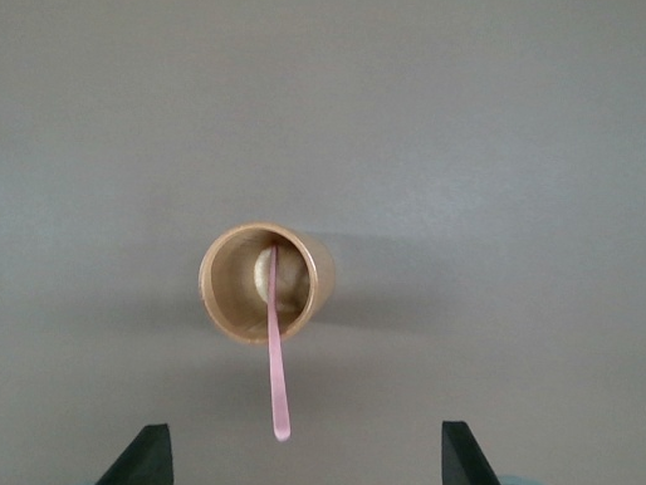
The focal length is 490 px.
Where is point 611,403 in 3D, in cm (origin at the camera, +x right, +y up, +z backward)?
(25.2, -14.1, -41.0)

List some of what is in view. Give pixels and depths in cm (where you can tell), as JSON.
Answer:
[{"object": "cup", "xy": [260, 283]}, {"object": "chopstick", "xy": [275, 375], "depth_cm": 28.8}]

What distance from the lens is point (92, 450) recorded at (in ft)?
1.52

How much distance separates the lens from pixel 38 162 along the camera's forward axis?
470 millimetres

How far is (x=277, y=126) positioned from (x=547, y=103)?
23.9 centimetres

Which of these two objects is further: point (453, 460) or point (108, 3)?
point (108, 3)

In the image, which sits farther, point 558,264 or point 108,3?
point 108,3

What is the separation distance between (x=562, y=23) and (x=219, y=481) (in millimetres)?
515

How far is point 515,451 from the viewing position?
418 mm

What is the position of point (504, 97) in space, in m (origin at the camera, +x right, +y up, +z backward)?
(0.159, 0.127, -0.423)

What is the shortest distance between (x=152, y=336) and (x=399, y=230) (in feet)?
0.81

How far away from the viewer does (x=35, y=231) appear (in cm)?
47.0

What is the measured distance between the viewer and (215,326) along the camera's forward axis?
45.0 centimetres

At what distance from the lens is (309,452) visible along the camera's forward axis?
439 millimetres

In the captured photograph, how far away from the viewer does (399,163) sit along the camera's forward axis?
433 mm

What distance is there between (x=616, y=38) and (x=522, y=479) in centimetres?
39.4

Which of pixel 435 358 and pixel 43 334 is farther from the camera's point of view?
pixel 43 334

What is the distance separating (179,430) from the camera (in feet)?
1.49
